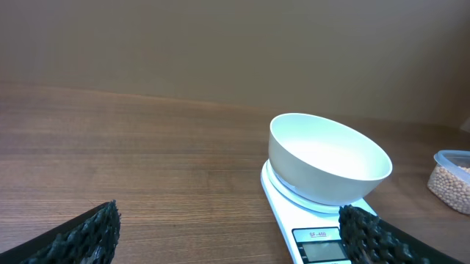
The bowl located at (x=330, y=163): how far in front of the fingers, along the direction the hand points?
approx. 259 mm
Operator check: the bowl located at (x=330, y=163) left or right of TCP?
right
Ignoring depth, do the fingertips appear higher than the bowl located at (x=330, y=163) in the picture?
no
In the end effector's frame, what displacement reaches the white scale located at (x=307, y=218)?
right by 92 mm, down by 160 mm and forward by 153 mm
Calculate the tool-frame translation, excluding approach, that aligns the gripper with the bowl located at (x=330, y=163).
right by 157 mm and down by 147 mm
